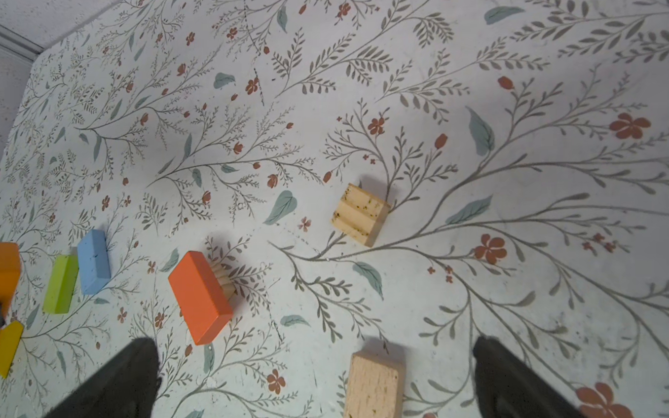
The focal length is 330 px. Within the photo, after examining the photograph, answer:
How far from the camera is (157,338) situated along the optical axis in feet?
0.99

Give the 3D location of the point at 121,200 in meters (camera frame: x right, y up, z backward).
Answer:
(-0.250, 0.011, -0.375)

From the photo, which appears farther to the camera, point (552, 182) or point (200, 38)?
point (200, 38)

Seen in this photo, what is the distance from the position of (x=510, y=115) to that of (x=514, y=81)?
2.1cm

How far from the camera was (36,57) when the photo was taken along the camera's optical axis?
637 mm

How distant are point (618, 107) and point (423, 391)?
7.00 inches

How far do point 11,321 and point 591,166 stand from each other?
25.29 inches

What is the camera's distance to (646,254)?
0.543 feet

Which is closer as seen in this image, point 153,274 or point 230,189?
point 230,189

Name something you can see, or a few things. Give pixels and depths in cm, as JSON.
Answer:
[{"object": "grooved tan block", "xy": [360, 215], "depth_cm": 21.9}, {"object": "long plain tan block", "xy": [372, 410], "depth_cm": 19.6}]

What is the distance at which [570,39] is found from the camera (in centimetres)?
19.4

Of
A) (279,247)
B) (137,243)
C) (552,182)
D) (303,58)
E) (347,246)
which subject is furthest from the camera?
(137,243)

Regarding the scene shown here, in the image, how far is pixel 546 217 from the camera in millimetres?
185

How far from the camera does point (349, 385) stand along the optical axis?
0.670ft

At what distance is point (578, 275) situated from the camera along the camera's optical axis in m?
0.18

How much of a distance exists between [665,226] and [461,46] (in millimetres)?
143

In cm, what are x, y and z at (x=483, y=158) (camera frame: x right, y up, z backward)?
(9.0, 3.0, -20.4)

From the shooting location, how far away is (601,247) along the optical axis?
17.3 cm
